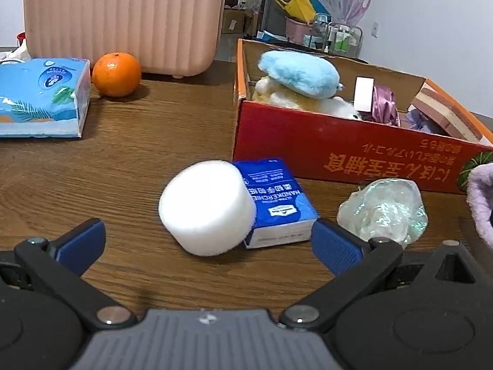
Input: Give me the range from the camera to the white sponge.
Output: around 19.4 cm
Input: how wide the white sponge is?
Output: around 5.6 cm
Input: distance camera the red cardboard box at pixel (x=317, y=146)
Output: around 27.5 cm
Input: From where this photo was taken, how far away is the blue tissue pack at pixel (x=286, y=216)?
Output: around 21.5 cm
